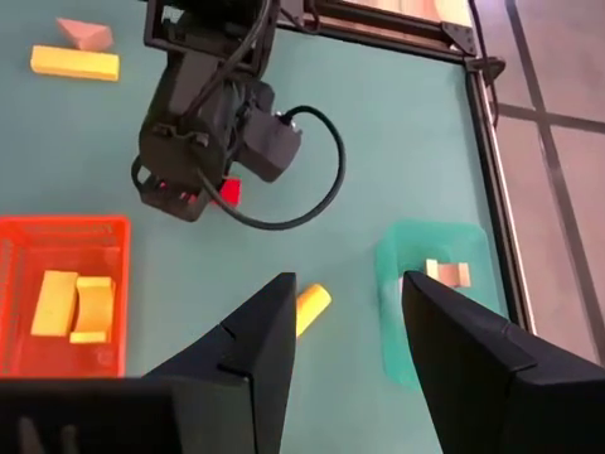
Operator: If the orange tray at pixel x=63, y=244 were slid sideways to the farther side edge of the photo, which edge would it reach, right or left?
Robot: right
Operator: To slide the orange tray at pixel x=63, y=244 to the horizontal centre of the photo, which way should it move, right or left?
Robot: right
